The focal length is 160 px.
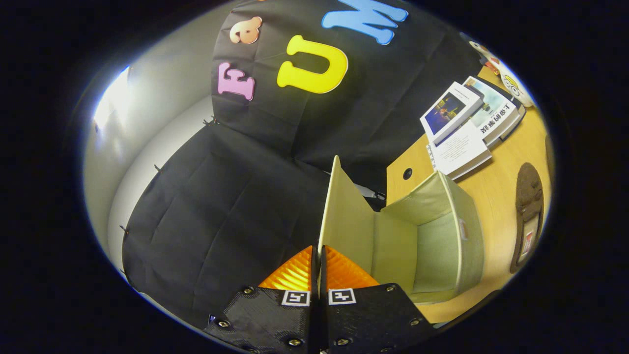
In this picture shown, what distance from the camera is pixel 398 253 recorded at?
0.982 ft

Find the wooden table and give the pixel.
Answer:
(496, 186)

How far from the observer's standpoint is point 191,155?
864 millimetres

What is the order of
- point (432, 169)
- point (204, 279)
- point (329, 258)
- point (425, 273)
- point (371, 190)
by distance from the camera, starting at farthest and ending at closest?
point (371, 190) → point (204, 279) → point (432, 169) → point (425, 273) → point (329, 258)

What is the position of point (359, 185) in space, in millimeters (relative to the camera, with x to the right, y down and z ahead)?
(284, 14, 1103)

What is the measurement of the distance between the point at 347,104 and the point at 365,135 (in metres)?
0.204

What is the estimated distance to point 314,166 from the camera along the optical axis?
109.3cm

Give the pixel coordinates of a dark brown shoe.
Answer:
(528, 216)

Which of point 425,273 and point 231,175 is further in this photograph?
point 231,175

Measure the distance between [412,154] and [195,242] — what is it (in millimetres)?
1220

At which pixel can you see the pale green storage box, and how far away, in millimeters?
(437, 236), 312 millimeters

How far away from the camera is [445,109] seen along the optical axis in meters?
0.326

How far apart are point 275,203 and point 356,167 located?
0.542m

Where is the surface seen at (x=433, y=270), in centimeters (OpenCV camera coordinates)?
(27.7, 24.2, 26.0)

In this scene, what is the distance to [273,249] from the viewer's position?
0.761 m

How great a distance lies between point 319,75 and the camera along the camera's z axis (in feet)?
1.862

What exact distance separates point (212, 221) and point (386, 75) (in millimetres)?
1170

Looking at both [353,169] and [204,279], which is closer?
[204,279]

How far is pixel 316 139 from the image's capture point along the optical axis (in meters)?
0.902

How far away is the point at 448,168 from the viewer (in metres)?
0.312
